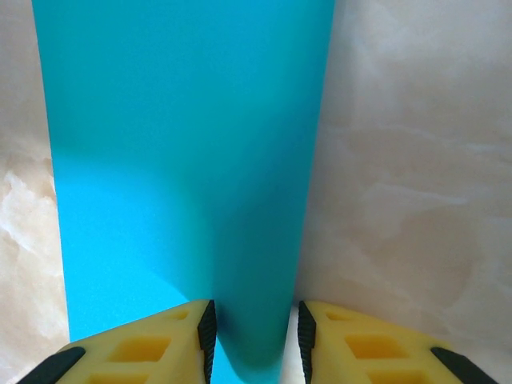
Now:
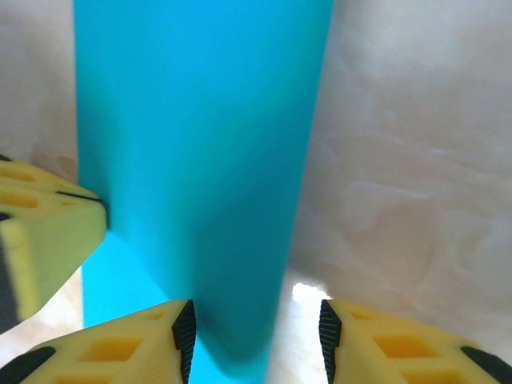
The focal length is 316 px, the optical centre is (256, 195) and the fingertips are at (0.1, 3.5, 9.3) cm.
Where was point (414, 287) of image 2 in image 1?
[447, 308]
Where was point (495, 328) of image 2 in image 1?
out of view
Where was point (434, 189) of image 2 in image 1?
[472, 193]
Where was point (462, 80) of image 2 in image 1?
out of view
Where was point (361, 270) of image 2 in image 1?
[383, 286]
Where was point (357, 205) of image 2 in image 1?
[378, 211]
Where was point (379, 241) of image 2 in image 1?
[405, 253]
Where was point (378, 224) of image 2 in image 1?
[403, 234]
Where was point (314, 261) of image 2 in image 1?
[329, 274]
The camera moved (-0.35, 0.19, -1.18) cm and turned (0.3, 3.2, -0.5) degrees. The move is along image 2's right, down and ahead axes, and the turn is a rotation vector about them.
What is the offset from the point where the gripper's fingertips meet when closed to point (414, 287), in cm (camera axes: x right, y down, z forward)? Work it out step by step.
Match in image 1: (447, 308)
Lens distortion: small
Corrected for the turn = (447, 308) rotated by (-0.3, -3.2, 0.5) degrees = (423, 308)
Disparity in y = 308 - 287 = 21 px
Pixels from centre = 308 - 195 = 113 px
Depth = (focal length · move down - pixels from centre · move ahead) / disparity = (316 · 0.19 - 113 · (-1.18)) / 21 = (60.04 - (-133.34)) / 21 = 193.38 / 21 = 9.2 cm
Right of the camera = (x - centre x) · depth / focal length = (414 - 256) · 9.2 / 316 = 4.6 cm
Down from the camera = (y - centre y) · depth / focal length = (287 - 195) · 9.2 / 316 = 2.7 cm
From the fingertips = (right, down, depth) - fingertips = (4.6, 2.7, 9.2) - (0.1, 3.5, 9.3) = (4.5, -0.8, -0.1) cm
If I closed now, would that point be between the fingertips? maybe
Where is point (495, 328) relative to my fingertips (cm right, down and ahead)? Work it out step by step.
Match in image 1: out of view, so can't triangulate
Depth by eye ≈ 8.9 cm
Right of the camera = (x - centre x) · depth / focal length = (495 - 256) · 8.9 / 316 = 6.7 cm
Down from the camera = (y - centre y) · depth / focal length = (328 - 195) · 8.9 / 316 = 3.7 cm
From the fingertips = (right, down, depth) - fingertips = (6.7, 3.7, 8.9) - (0.1, 3.5, 9.3) = (6.6, 0.2, -0.4) cm
If I closed now, would that point be between the fingertips? no
